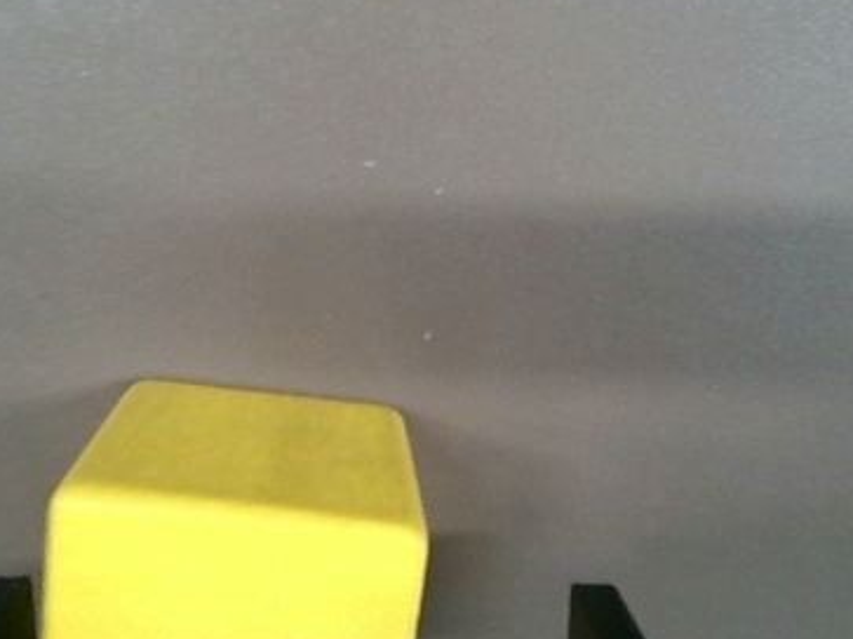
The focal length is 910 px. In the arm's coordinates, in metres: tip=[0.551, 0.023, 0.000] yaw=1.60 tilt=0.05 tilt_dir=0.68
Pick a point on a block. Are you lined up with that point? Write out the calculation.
Block: pixel (238, 581)
Going straight down, the gripper lands at: (310, 607)
Gap right in the image ≈ -0.007 m
Gap up in the image ≈ 0.027 m
Image right, in the arm's axes = (cos(yaw), sin(yaw)) = (cos(1.60), sin(1.60)) = (-0.029, 1.000)
Image up, in the arm's axes = (-sin(yaw), cos(yaw)) = (-1.000, -0.029)
Move = gap right * image right + gap up * image up = -0.007 * (-0.029, 1.000) + 0.027 * (-1.000, -0.029) = (-0.027, -0.008) m
Target = tip + move = (0.551, 0.023) + (-0.027, -0.008) = (0.524, 0.015) m
Distance to move = sqrt((-0.027)^2 + (-0.008)^2) = 0.028 m
Lined up (within 0.02 m)? 0.028 >= 0.02, so no
